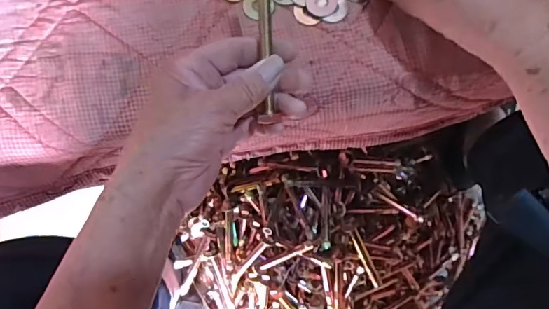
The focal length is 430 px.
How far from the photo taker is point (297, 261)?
60.3 cm

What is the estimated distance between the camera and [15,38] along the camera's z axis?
343 mm

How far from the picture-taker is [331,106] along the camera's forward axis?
0.35 meters

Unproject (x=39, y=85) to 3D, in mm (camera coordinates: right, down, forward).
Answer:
(-186, -55, 335)

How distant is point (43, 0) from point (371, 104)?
280mm

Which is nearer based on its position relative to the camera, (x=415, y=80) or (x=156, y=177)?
(x=156, y=177)

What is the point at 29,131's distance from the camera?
326mm

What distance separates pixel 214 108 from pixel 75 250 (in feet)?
0.38

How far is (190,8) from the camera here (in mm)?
349

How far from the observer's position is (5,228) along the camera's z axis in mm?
766

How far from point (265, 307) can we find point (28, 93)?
1.533ft

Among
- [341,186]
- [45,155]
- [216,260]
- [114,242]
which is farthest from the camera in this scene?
[216,260]

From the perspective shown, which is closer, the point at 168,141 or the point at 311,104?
the point at 168,141

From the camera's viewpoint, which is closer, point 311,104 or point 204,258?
point 311,104

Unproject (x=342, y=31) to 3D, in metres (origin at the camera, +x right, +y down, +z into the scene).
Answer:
(0.052, -0.096, 0.347)

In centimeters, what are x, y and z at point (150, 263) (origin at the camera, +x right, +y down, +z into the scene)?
(-7.5, 6.6, 25.8)

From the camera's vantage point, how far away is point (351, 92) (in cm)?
34.4

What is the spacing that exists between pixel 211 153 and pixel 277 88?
0.246ft

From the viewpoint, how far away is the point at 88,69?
1.105ft

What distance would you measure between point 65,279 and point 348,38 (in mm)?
263

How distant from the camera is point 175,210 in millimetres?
268

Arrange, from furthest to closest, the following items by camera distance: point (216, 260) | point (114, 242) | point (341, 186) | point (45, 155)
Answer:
point (216, 260) > point (341, 186) > point (45, 155) > point (114, 242)

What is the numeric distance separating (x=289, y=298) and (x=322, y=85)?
1.355 ft
